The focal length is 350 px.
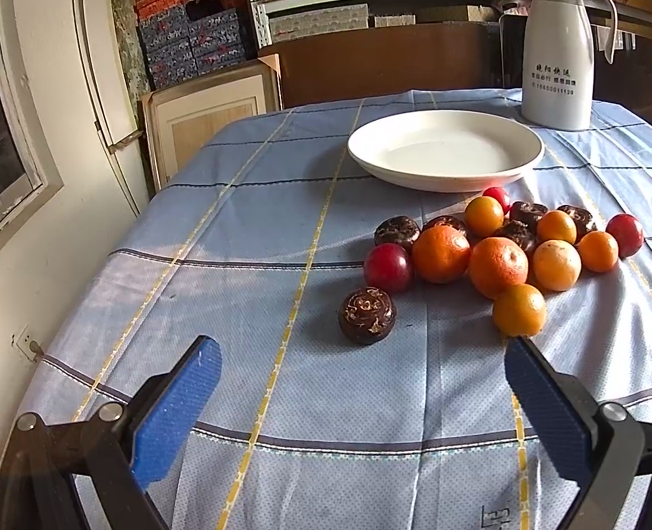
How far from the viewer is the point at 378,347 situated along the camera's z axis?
0.231m

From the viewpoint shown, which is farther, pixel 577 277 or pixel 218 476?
pixel 577 277

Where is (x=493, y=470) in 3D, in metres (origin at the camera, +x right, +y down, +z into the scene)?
(0.085, 0.112, 0.146)

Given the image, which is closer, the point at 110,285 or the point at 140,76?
the point at 110,285

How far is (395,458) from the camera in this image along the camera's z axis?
16.8cm

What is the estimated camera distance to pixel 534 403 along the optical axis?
0.081 m

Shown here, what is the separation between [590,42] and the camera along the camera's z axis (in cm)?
36.5

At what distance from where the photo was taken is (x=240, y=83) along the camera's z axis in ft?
3.910

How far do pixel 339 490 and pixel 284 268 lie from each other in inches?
7.90

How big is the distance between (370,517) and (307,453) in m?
0.054

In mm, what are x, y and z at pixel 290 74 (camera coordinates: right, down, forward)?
(-155, -736, 1200)

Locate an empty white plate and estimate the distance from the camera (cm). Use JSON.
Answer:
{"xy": [446, 150], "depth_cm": 43.4}

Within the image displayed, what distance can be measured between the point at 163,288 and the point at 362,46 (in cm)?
118.7

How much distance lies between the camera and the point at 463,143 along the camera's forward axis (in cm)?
44.6

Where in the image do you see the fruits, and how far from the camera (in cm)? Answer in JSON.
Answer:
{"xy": [498, 255], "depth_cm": 22.2}

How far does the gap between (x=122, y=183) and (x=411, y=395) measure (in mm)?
1505

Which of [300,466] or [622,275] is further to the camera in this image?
[622,275]

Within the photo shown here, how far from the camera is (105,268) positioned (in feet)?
1.163

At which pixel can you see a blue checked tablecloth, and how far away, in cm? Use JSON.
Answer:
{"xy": [310, 436], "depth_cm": 18.9}

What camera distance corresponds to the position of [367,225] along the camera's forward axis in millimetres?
344
